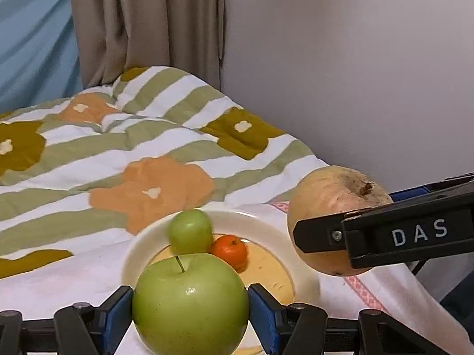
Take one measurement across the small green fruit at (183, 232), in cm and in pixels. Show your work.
Actual size ~ 4.8 cm
Edges: (167, 235), (212, 229)
Size in pixels = sqrt((212 - 167)**2 + (235 - 229)**2) = 45 px
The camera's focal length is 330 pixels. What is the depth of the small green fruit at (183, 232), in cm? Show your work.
Distance from the camera = focal length * actual size / size in pixels = 330 * 4.8 / 45 = 35.2 cm
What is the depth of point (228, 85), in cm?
145.2
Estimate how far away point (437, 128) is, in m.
0.667
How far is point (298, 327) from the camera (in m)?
0.091
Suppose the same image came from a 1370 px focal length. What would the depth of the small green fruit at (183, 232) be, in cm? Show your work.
Distance from the camera = focal length * actual size / size in pixels = 1370 * 4.8 / 45 = 146.1 cm
